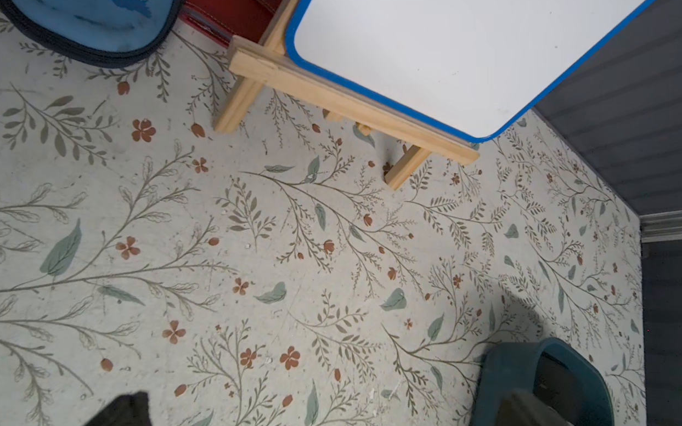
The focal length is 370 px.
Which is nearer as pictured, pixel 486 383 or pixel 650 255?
pixel 486 383

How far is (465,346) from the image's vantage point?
1.359 ft

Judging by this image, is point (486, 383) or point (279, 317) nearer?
point (279, 317)

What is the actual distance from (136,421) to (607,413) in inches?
20.34

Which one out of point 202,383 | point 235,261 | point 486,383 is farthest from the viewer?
point 486,383

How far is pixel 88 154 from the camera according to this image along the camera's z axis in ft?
0.77

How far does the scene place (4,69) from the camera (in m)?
0.21

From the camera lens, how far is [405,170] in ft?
1.19

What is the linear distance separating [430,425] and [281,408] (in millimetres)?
164

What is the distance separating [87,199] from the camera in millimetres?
231

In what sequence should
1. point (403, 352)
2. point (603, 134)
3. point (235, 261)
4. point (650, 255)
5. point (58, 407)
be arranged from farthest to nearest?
point (650, 255), point (603, 134), point (403, 352), point (235, 261), point (58, 407)

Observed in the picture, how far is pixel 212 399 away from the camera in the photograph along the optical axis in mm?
257

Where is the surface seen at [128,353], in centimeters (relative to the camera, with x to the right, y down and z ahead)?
(-13.8, 8.5, 23.2)

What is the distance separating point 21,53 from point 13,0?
0.101 ft

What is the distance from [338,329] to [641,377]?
0.61 metres

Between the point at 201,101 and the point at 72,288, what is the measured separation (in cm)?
15.4

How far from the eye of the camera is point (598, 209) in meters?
0.66

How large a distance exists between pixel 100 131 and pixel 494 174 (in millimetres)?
450

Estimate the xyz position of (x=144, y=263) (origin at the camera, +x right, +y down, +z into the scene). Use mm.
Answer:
(-135, 32, 245)

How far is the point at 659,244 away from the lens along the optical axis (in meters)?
0.80

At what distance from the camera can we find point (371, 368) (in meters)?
0.34

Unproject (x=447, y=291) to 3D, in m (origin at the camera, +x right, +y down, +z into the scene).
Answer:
(0.114, 0.080, 0.413)

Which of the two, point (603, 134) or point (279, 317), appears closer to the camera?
point (279, 317)
